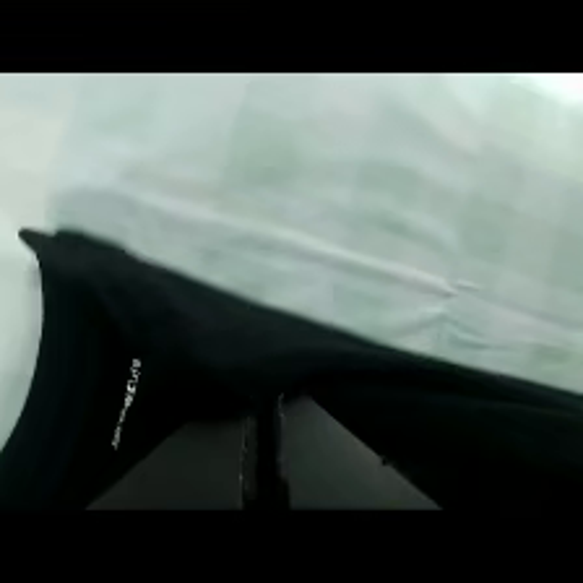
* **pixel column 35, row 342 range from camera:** 287 mm
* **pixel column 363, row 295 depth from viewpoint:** 355 mm
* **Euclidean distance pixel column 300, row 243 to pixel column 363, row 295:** 49 mm
